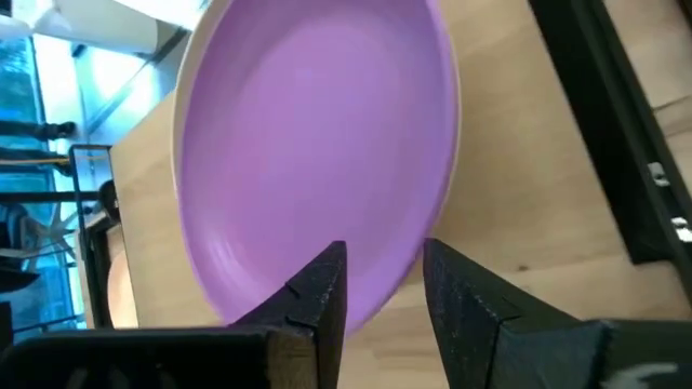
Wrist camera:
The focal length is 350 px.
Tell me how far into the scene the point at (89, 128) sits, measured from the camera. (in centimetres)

Around 290cm

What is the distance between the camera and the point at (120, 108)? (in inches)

Around 101in

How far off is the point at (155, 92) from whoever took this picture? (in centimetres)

Around 228cm

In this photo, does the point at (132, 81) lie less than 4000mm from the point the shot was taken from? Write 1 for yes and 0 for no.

1

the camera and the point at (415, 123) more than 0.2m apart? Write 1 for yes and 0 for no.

0

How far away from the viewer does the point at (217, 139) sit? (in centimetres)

Around 22cm

